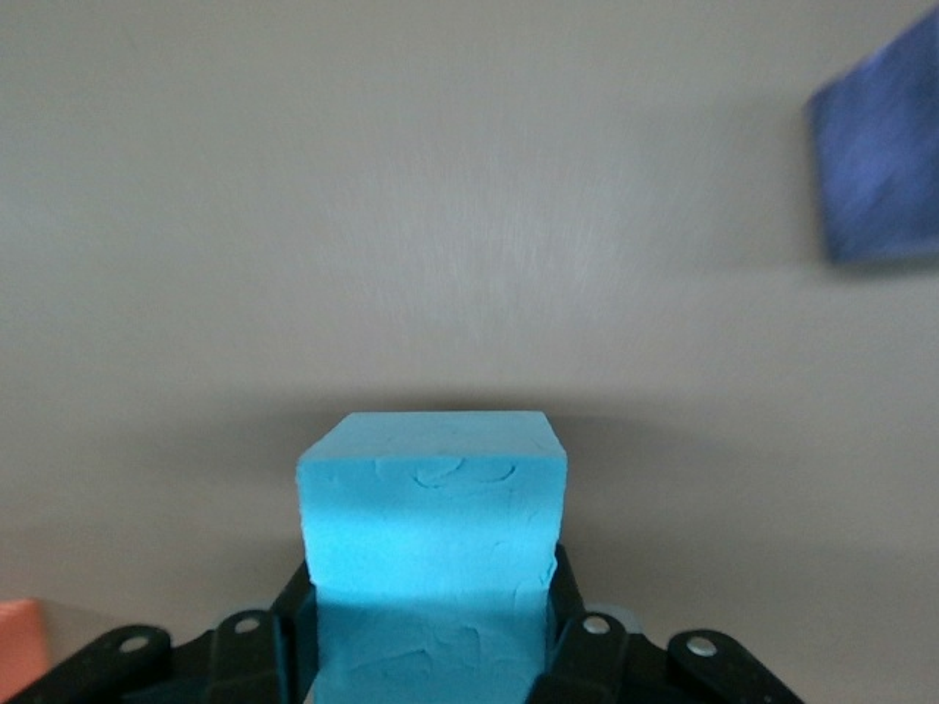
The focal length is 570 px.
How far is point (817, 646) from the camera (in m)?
0.207
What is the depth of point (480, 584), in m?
0.126
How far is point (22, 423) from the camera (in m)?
0.207
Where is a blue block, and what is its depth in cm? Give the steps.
Location: (875, 118)
Endpoints: (873, 54), (873, 260)
Size in pixels = 260 − 54 = 206 px
Real size ≈ 6.1 cm
Depth = focal length × real size ÷ size in pixels = 570 × 6.1 ÷ 206 = 16.9 cm
